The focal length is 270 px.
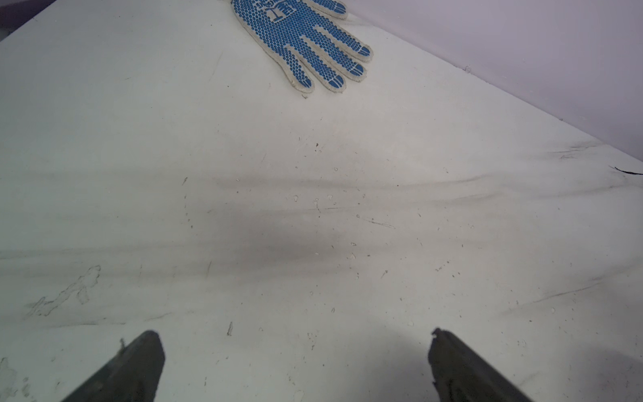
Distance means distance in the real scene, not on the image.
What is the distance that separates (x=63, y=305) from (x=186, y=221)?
9.2cm

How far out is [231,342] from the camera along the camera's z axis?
195 millimetres

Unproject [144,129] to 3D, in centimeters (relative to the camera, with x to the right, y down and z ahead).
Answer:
(-16.0, -6.0, 23.1)

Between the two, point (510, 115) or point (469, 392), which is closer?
point (469, 392)

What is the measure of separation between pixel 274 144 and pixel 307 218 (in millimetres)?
77

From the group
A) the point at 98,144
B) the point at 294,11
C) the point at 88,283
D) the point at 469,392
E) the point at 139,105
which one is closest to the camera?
the point at 469,392

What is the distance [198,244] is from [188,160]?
73 millimetres

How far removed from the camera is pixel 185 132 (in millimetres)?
242

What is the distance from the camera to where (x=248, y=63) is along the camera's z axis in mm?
294

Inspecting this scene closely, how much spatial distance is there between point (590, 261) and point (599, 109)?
9.12 inches

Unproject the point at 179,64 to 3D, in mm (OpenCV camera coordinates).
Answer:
(-147, -133, 267)

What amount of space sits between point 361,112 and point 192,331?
26.1 cm

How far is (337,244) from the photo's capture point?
0.25 metres

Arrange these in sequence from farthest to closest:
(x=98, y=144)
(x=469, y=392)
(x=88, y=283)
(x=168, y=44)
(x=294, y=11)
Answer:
(x=294, y=11), (x=168, y=44), (x=98, y=144), (x=88, y=283), (x=469, y=392)

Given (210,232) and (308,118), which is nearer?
(210,232)

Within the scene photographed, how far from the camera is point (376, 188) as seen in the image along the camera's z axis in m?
0.28

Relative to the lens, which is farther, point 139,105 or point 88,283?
point 139,105

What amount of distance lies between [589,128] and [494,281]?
0.33m

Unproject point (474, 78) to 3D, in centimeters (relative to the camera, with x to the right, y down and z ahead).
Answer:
(21.8, -16.5, 40.3)

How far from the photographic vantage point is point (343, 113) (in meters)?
0.31

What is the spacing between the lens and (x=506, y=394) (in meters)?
0.07

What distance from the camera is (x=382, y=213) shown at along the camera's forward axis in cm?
27.4

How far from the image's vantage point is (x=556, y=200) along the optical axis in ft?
1.17
